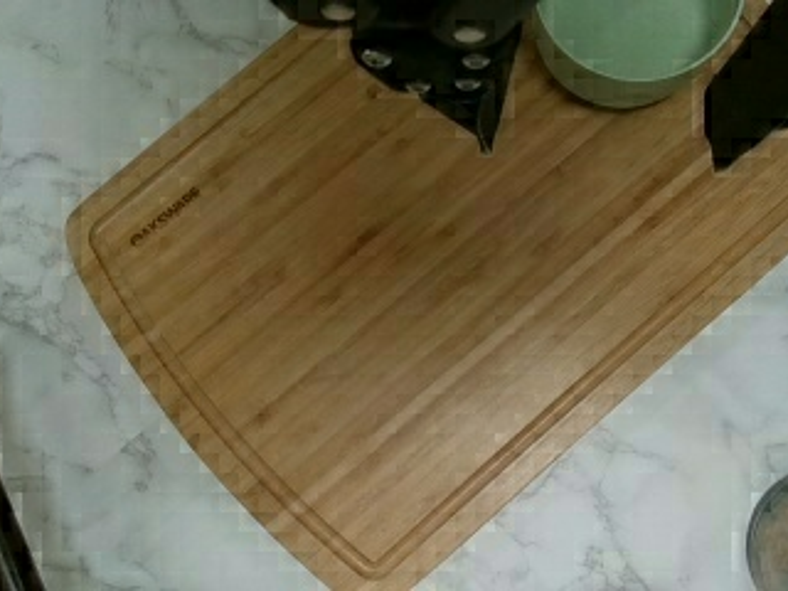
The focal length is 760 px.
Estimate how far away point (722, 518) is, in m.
0.434
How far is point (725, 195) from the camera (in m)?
0.451
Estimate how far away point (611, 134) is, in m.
0.454
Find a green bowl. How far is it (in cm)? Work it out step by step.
Location: (624, 48)
Edges: (542, 54), (712, 54)
Apparent span = 712 - 542 = 170 px
Actual span ≈ 9.9 cm
Distance from the camera = focal length · actual span / apparent span = 760 · 9.9 / 170 = 44.3 cm
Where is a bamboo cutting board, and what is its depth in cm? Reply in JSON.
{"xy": [392, 301], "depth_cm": 44.4}
